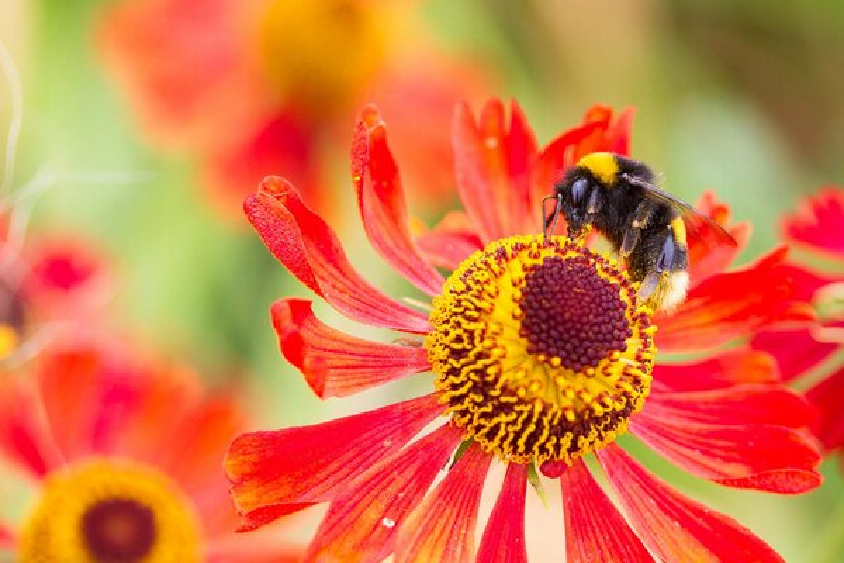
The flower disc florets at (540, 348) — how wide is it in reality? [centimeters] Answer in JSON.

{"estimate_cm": 2.0}

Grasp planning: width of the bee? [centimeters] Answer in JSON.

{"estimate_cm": 0.7}

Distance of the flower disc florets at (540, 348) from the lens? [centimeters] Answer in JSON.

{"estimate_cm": 15.7}

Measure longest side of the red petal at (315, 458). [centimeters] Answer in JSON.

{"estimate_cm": 1.8}

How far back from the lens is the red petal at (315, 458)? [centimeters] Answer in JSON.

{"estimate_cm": 15.2}

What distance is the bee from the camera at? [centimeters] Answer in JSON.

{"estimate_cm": 16.9}

